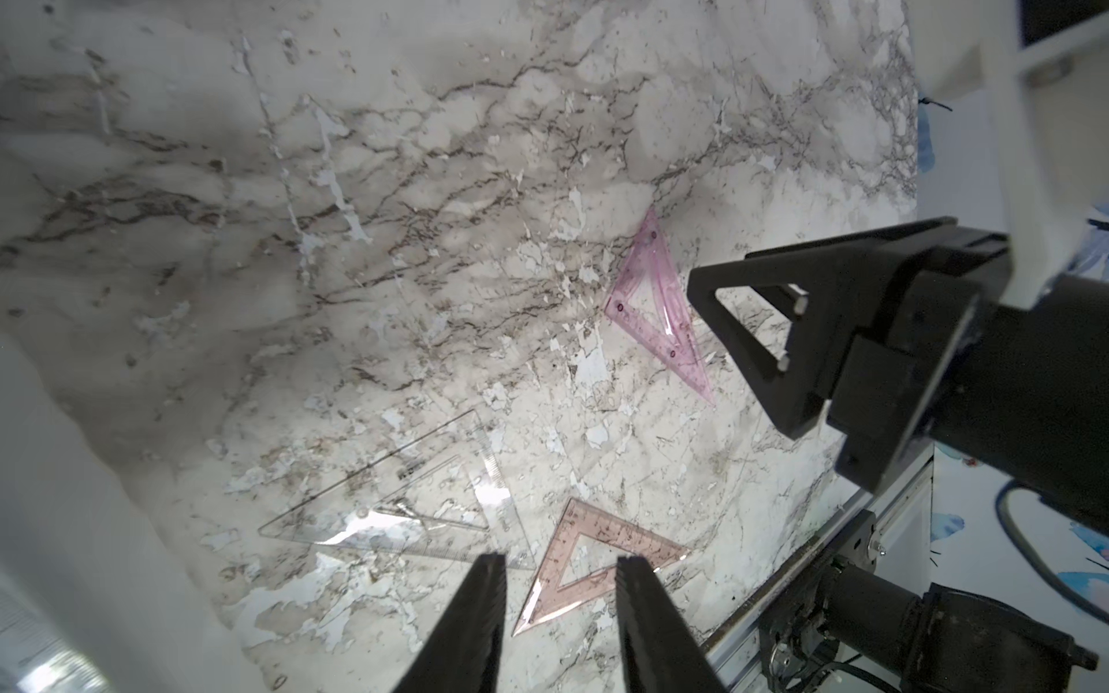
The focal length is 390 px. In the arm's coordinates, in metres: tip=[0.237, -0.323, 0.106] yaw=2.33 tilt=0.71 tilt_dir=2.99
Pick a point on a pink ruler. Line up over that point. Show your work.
Pink ruler: at (672, 345)
Going straight down, the gripper lands at: (441, 466)
Error right in the image ≈ 0.146 m
Error up in the image ≈ 0.046 m
Image right, in the arm's axes = (cos(yaw), sin(yaw)) = (cos(2.33), sin(2.33)) = (-0.688, 0.725)
Image up, in the arm's axes = (-sin(yaw), cos(yaw)) = (-0.725, -0.688)
Move = error right * image right + error up * image up = 0.146 * (-0.688, 0.725) + 0.046 * (-0.725, -0.688) = (-0.134, 0.074) m
New position = tip + move = (0.237, -0.323) + (-0.134, 0.074) = (0.103, -0.249) m
Distance to move = sqrt((-0.134)^2 + 0.074^2) = 0.153 m
Lined up already (within 0.02 m)? 0.153 >= 0.02, so no
